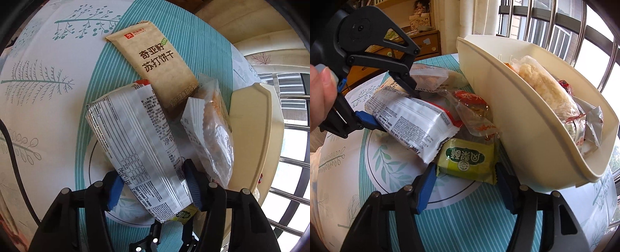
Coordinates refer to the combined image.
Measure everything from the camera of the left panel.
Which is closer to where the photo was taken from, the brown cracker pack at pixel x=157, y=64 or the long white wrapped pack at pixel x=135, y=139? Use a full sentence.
Between the brown cracker pack at pixel x=157, y=64 and the long white wrapped pack at pixel x=135, y=139, the one more in the foreground is the long white wrapped pack.
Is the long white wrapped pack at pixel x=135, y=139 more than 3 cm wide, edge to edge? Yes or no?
Yes.
